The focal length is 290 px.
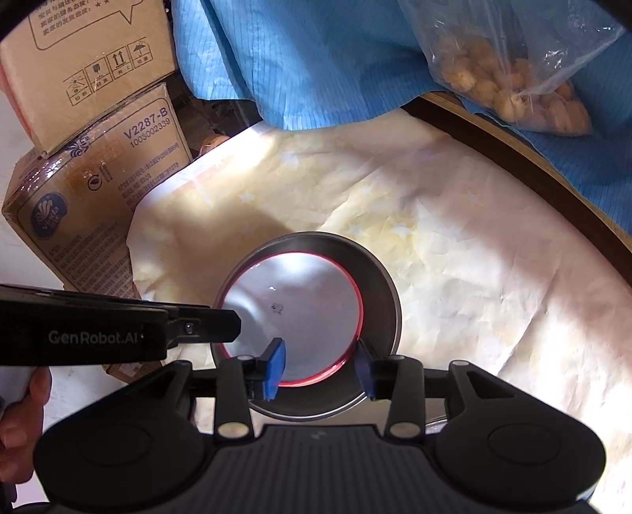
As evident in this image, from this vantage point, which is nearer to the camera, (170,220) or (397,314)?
(397,314)

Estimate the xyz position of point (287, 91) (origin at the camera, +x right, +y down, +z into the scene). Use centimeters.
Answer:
(-3.1, -17.4, 24.1)

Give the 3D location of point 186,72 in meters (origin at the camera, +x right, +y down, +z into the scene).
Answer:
(-0.131, -0.196, 0.213)

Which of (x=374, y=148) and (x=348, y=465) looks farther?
(x=374, y=148)

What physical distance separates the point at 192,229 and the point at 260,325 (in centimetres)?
19.4

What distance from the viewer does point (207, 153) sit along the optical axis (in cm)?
29.0

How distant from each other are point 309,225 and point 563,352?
25.5 cm

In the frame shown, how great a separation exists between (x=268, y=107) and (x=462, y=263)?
23.1 cm

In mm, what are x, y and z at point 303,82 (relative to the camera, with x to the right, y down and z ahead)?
(-17, -189, 244)

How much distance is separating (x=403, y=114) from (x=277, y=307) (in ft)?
0.878

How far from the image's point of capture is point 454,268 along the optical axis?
0.731 feet

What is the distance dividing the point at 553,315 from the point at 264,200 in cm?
29.8

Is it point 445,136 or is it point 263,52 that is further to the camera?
point 445,136

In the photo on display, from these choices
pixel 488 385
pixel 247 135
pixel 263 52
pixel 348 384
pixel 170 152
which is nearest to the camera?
pixel 488 385

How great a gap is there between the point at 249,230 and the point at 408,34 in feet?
0.889

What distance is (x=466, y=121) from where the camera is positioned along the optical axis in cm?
24.0

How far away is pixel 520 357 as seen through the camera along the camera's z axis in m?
0.179

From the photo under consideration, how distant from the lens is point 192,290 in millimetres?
263

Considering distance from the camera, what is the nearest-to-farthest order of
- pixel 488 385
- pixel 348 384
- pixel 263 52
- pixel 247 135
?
1. pixel 488 385
2. pixel 348 384
3. pixel 263 52
4. pixel 247 135

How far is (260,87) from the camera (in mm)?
234

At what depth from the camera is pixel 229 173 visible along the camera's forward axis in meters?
0.310

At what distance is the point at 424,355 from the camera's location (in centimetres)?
20.0

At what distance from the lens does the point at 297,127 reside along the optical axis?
0.272 metres
